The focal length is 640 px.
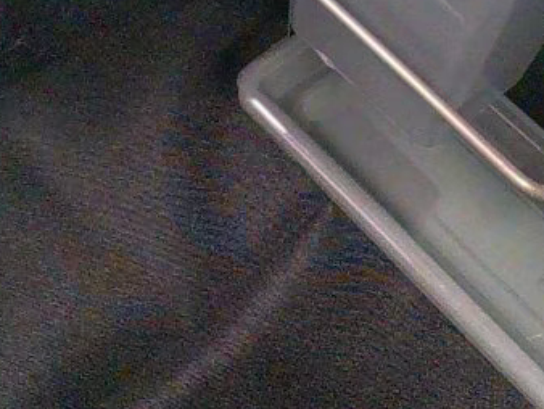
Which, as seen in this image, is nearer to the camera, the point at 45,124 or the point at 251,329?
the point at 251,329

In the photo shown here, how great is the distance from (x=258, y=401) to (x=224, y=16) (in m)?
0.142

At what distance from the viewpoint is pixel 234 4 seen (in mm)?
246

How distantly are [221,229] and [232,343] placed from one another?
0.039 metres

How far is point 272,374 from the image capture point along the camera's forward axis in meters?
0.199

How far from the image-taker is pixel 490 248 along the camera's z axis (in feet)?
0.669

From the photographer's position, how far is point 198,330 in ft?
0.665

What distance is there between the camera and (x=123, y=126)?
228 millimetres

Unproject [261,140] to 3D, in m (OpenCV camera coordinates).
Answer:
(-0.004, -0.022, 0.226)

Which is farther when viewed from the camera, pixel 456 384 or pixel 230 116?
pixel 230 116

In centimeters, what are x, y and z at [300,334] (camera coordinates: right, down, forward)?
(0.9, 4.2, 20.3)

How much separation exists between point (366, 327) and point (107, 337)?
8.4 cm

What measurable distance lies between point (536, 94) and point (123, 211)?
0.156m

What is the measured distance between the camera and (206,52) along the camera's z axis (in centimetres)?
23.9

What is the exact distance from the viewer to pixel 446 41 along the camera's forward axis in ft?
0.487

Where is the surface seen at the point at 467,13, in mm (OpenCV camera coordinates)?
(41, -40, 138)

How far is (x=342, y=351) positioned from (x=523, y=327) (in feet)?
0.185

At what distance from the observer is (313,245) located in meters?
0.213

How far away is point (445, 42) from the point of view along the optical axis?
0.149 metres

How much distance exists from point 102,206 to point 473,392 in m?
0.136

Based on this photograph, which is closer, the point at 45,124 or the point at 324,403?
the point at 324,403
